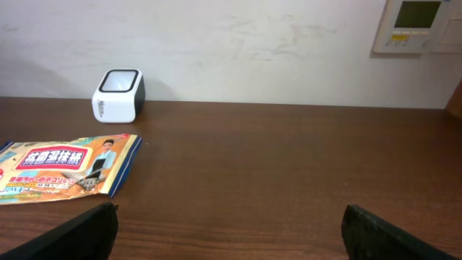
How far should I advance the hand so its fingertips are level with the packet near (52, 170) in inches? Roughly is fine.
Approximately 8 in
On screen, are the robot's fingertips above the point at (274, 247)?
Yes
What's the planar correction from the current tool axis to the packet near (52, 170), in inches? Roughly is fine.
10 in left, then 5 in down
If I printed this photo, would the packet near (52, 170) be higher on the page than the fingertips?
Yes
